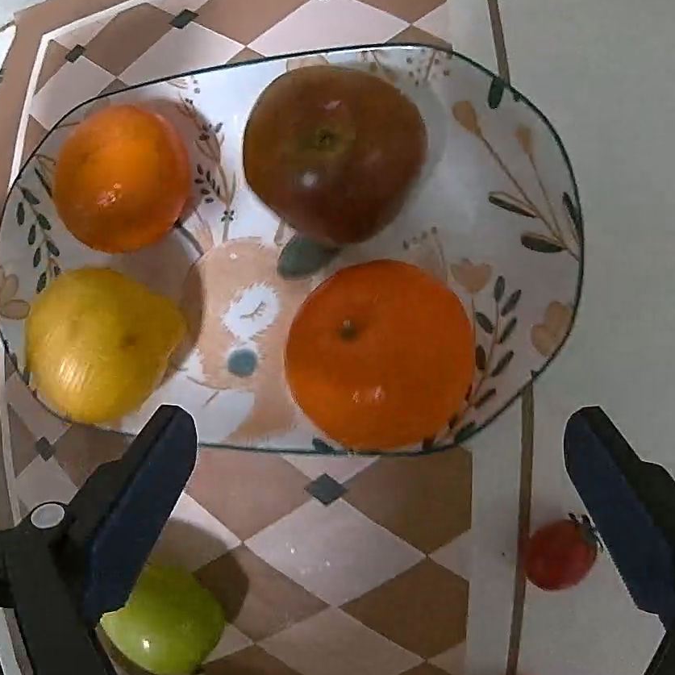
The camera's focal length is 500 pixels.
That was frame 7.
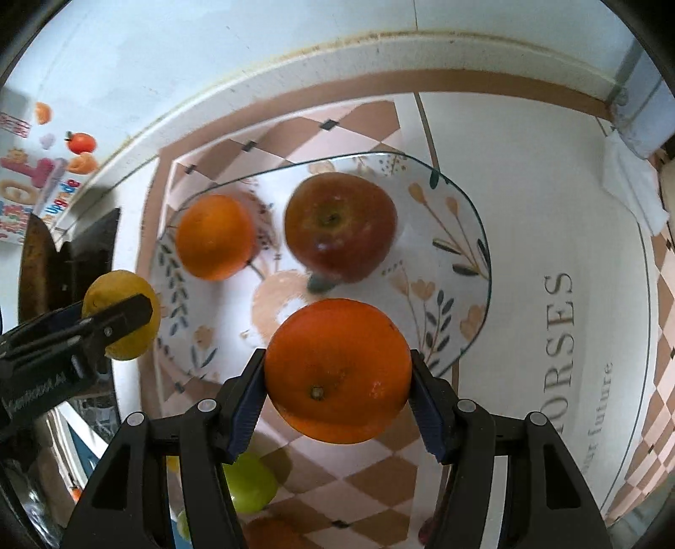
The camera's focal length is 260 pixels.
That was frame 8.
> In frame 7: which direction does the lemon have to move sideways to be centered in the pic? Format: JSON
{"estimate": "right"}
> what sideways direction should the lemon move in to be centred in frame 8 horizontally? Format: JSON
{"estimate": "right"}
